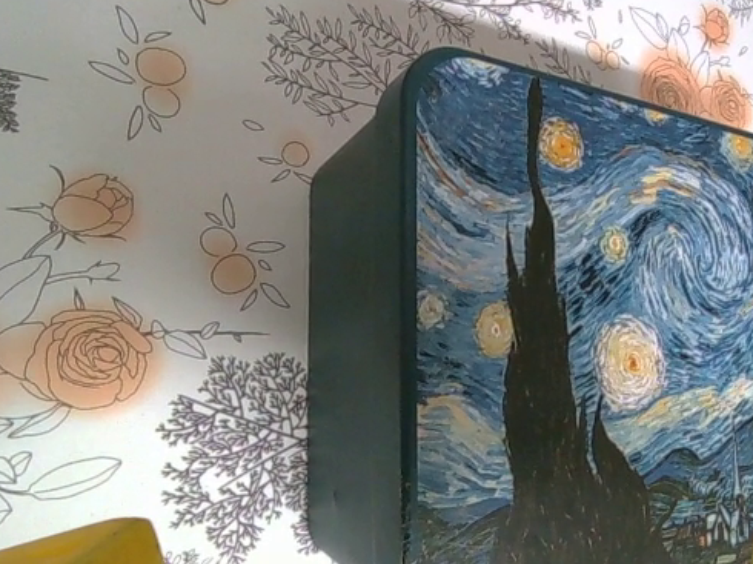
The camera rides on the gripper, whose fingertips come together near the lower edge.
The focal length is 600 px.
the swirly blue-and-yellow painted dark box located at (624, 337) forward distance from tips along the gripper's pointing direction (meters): 0.060
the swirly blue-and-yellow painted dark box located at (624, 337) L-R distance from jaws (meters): right by 0.041
